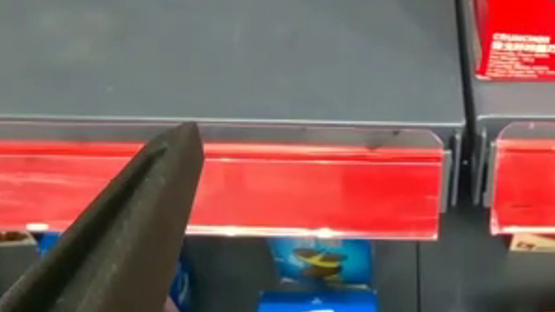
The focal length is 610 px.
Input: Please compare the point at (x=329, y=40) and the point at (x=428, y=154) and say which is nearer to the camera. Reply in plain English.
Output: The point at (x=428, y=154) sits closer.
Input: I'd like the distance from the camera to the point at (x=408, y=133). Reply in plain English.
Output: Somewhere near 8.7 inches.
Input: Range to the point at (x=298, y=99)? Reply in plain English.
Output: 9.4 inches from the camera.
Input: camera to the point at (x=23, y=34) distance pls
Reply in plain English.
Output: The camera is 11.2 inches from the point at (x=23, y=34).
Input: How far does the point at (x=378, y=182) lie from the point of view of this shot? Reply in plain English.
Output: Somewhere near 9.0 inches.
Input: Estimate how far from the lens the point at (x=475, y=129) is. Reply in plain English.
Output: The camera is 8.6 inches from the point at (x=475, y=129).
